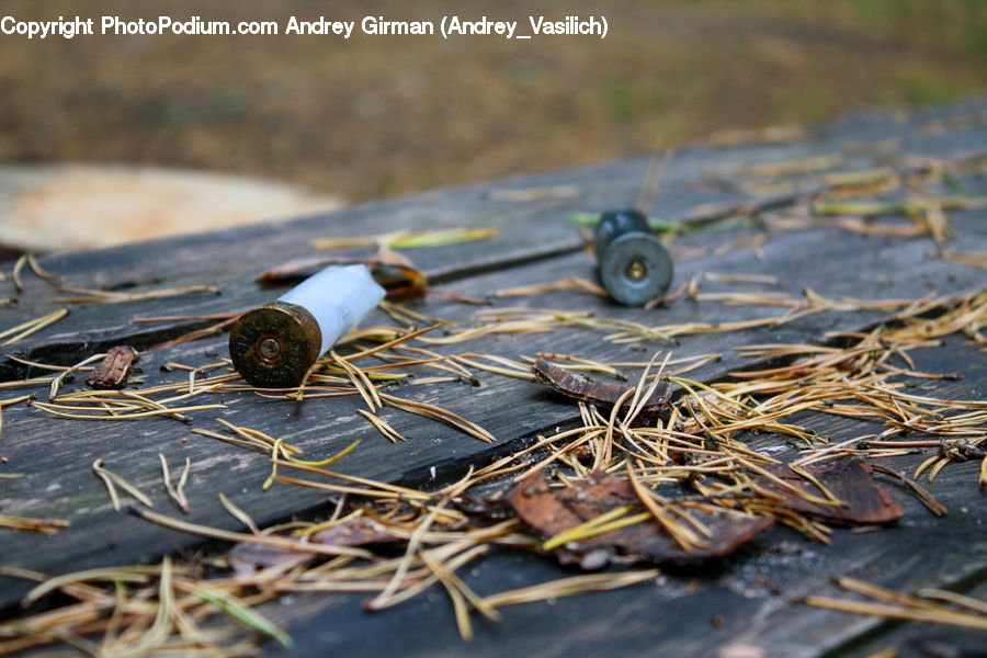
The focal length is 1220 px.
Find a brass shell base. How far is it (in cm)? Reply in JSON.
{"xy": [275, 344], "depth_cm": 31.2}
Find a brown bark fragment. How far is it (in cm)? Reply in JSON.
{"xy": [594, 388], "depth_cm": 31.0}
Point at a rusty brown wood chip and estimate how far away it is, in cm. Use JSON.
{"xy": [624, 539], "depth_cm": 25.8}
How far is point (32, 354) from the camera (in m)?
0.332
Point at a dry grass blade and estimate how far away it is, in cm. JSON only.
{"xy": [245, 536], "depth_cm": 25.6}
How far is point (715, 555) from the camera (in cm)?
24.9
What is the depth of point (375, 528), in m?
0.263
